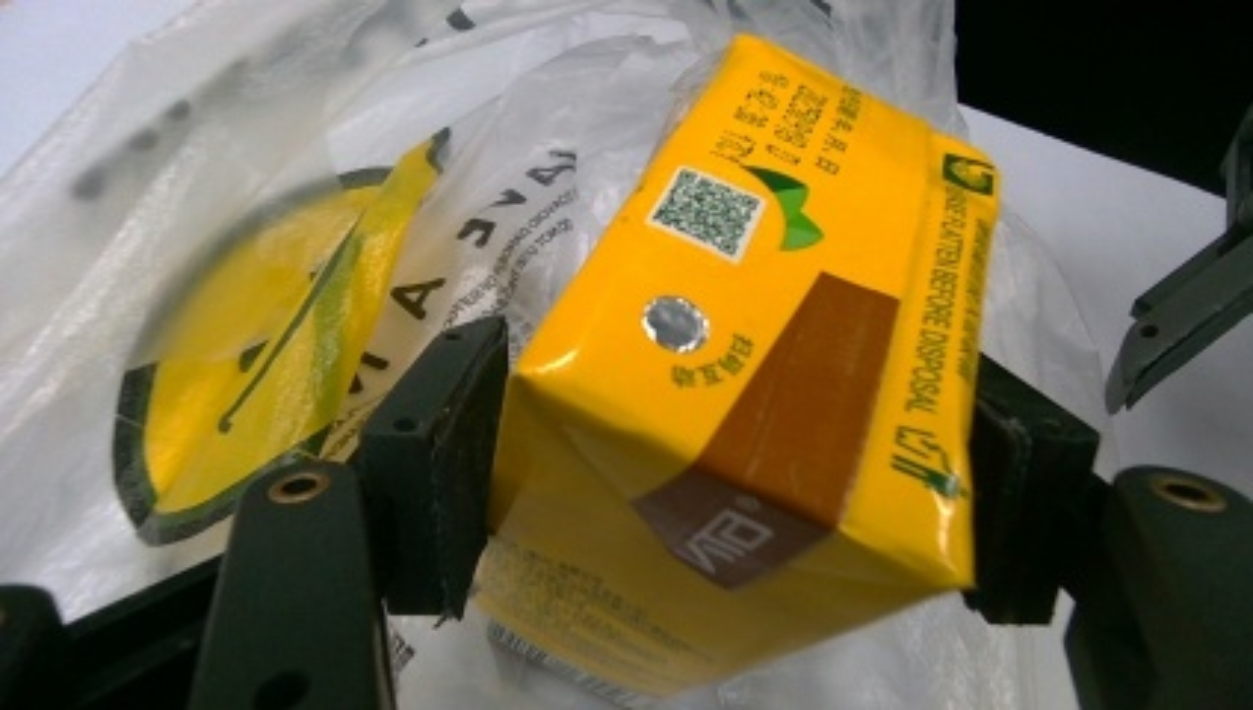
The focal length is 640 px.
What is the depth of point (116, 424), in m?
0.139
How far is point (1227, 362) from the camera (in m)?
0.242
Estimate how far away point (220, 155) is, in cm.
14.3
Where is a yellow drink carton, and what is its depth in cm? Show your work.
Pixel: (734, 489)
Edge pixels: (560, 304), (970, 510)
Size in pixels = √((970 - 560)² + (510 - 304)²) = 459 px
Actual size ≈ 3.6 cm
Distance from the camera = focal length · actual size / size in pixels = 640 · 3.6 / 459 = 5.0 cm
